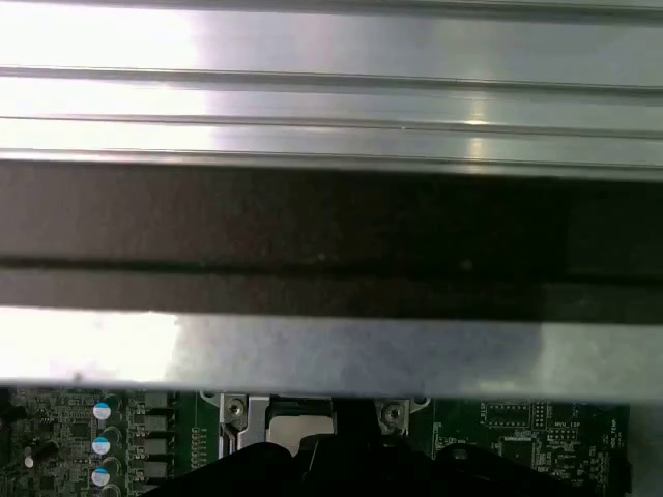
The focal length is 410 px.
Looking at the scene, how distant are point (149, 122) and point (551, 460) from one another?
25.3 cm

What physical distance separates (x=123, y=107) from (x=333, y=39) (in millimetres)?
111

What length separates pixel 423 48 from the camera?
0.675 ft

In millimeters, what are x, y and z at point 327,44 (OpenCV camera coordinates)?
(-1, -105, 205)

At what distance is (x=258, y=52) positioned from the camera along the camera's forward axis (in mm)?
205

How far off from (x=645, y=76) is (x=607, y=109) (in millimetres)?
24

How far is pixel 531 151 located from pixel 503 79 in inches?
1.55

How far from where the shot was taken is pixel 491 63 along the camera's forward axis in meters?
0.21

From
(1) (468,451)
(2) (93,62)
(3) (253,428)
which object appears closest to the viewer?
(1) (468,451)

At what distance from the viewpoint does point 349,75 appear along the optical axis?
20.7cm

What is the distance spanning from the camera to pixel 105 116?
0.21 m

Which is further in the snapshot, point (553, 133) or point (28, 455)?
point (553, 133)

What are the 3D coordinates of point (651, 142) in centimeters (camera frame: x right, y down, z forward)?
(16.7, -5.7, 21.1)

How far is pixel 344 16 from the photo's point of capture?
0.20 metres

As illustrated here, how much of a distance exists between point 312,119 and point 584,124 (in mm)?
141

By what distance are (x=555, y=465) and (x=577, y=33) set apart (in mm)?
210

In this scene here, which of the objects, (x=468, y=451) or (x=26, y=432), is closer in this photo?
(x=468, y=451)

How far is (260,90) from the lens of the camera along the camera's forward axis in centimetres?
20.8

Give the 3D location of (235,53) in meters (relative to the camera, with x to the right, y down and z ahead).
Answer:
(-0.047, -0.100, 0.205)

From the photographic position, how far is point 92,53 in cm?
20.4

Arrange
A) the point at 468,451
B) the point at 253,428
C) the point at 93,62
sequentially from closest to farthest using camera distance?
the point at 468,451 < the point at 253,428 < the point at 93,62

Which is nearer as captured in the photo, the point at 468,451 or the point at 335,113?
the point at 468,451

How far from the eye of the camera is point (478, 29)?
0.20 metres
